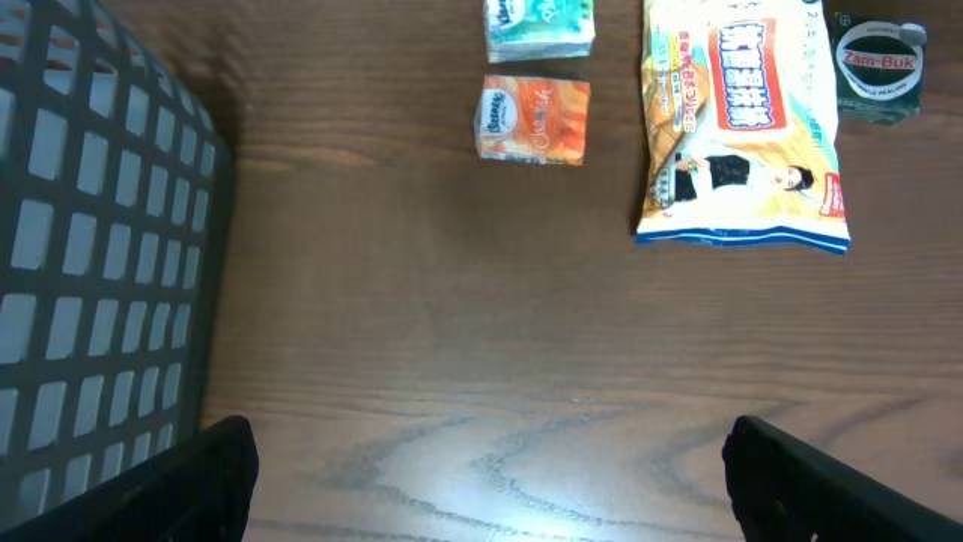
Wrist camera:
Input: If objects are stored in an array ordered by image column, with index 0 at the left, which gets index 0: the small dark green packet located at x=877, y=45 or the orange Kleenex pack?
Output: the orange Kleenex pack
Input: With x increasing to the right across the image, is the x-coordinate of the orange Kleenex pack greater than that of the small dark green packet located at x=877, y=45?
Output: no
